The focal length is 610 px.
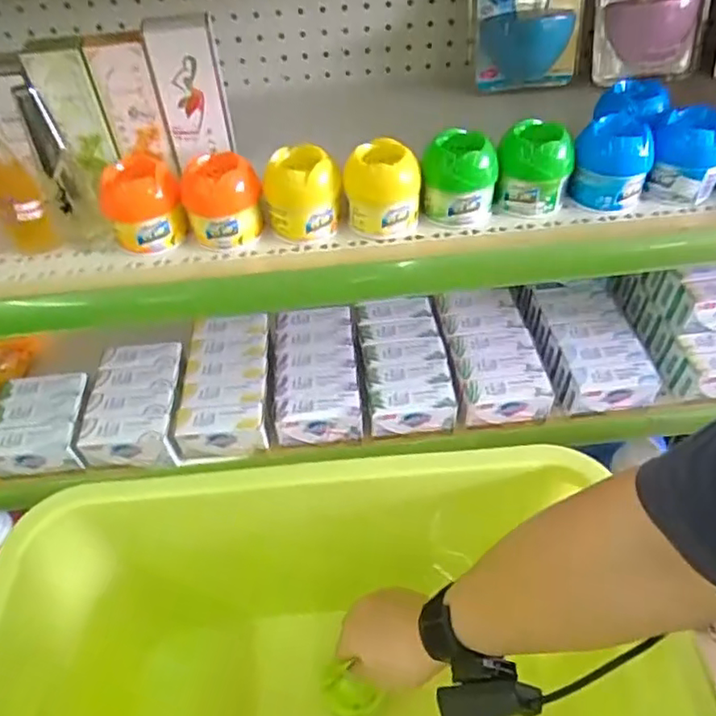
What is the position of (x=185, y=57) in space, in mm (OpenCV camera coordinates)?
(-150, -263, 530)

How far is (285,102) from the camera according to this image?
2.587 ft

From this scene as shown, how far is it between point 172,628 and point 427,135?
664 mm

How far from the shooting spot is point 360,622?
515 millimetres

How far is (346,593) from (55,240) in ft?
1.528

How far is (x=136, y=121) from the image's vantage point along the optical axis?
561mm

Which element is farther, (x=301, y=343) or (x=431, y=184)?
(x=301, y=343)

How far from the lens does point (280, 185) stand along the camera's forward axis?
507 mm

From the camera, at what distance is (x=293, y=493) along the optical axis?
0.519 meters

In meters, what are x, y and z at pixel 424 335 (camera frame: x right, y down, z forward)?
(0.085, -0.029, 0.775)

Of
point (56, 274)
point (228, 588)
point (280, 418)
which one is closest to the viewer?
point (56, 274)

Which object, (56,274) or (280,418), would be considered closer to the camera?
(56,274)

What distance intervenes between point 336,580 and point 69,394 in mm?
387

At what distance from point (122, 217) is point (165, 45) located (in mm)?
152

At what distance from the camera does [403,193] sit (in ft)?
1.707

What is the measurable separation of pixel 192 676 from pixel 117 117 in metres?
0.551

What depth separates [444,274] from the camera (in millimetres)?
530

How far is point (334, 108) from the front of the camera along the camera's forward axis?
0.798 meters

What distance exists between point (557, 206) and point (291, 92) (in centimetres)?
40.3

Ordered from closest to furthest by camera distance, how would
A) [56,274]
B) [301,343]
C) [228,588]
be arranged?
[56,274], [228,588], [301,343]

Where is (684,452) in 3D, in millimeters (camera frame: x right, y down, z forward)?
(153, 45, 285)

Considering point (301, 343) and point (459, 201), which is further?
point (301, 343)

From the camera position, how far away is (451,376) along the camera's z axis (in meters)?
0.720
